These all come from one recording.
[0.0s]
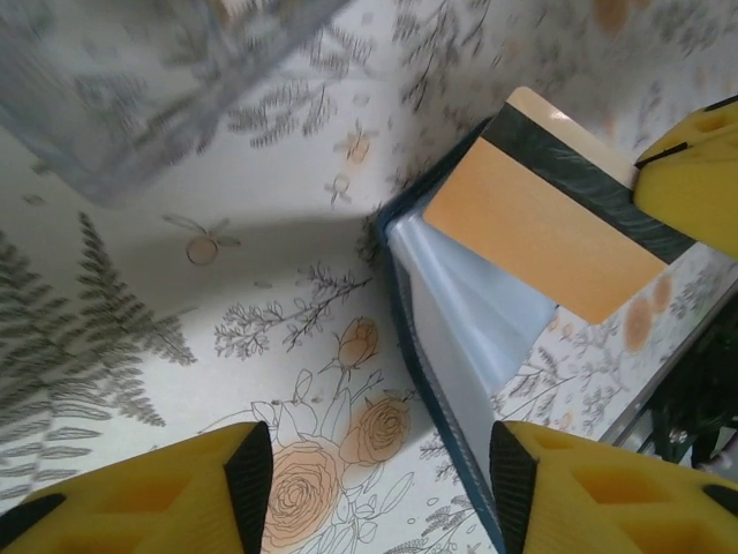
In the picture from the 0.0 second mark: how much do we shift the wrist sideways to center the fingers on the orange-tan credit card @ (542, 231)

right by 56 millimetres

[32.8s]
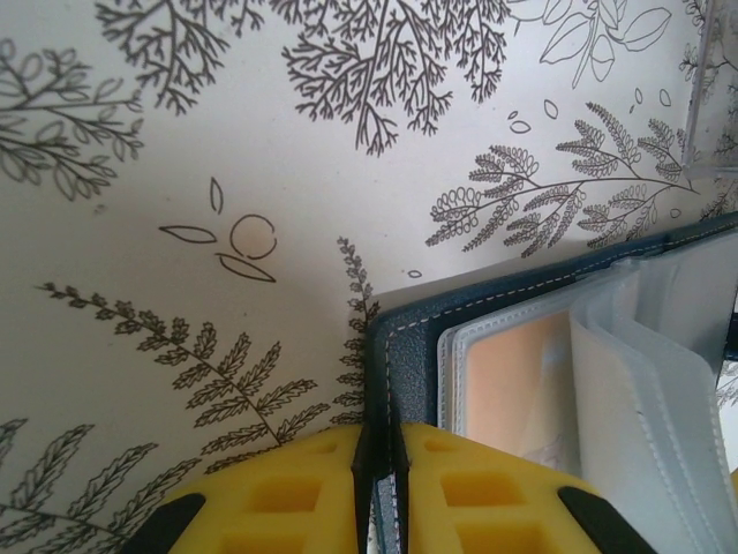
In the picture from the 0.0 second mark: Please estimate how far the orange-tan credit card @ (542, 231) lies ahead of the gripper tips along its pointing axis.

75 millimetres

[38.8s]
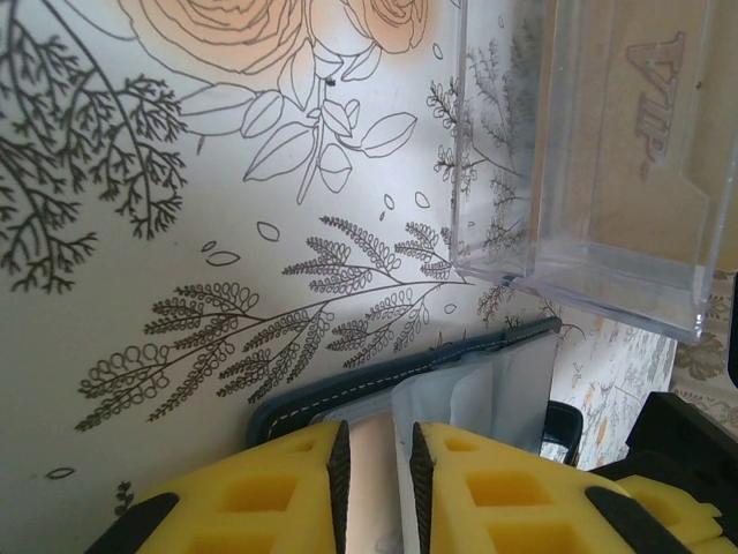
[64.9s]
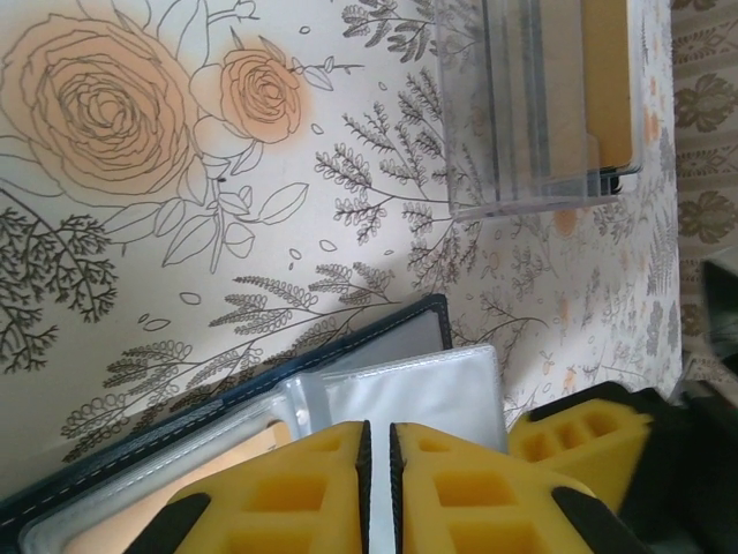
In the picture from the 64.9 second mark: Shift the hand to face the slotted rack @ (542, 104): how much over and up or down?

right by 68 millimetres, up by 56 millimetres

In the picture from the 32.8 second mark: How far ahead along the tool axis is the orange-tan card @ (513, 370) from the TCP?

15 millimetres

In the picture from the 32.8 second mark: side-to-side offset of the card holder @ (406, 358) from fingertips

right by 5 millimetres

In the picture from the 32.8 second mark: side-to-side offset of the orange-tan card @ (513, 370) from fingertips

right by 31 millimetres

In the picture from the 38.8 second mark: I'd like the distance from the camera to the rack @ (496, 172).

144 millimetres

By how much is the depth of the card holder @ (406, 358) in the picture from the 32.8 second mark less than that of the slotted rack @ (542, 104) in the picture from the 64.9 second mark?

95 millimetres

